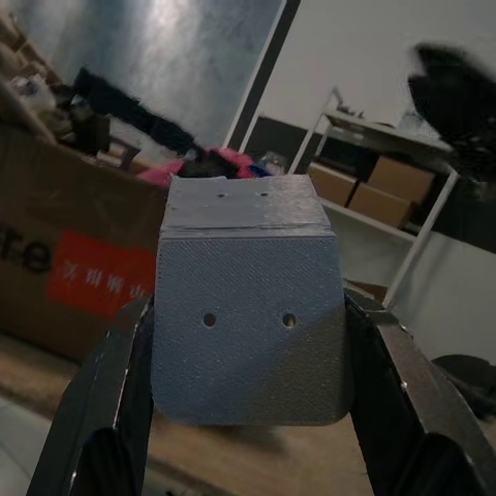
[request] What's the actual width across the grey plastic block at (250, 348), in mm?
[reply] 43
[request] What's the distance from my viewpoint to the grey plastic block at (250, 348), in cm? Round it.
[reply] 9
